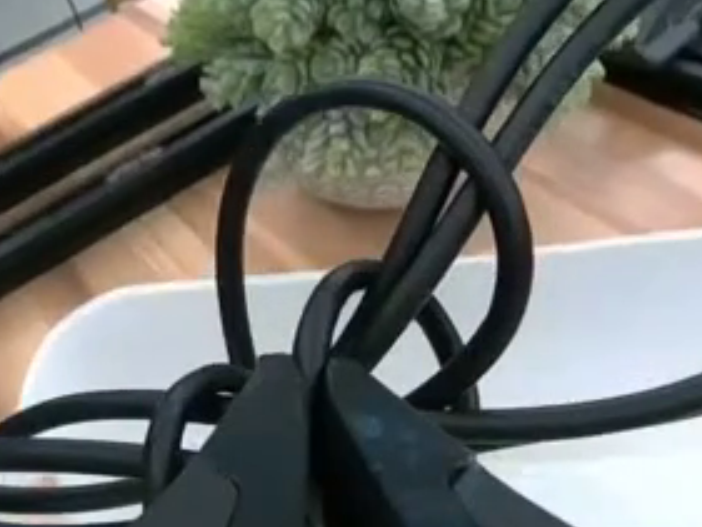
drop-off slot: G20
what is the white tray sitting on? the white tray is on a wood-look surface.
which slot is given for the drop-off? G20
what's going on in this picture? it's a close-up of looped black cables, with a leafy green plant in the background.
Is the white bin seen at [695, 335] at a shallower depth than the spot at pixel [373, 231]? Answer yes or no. Yes
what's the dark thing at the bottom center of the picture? the tips of a gripper
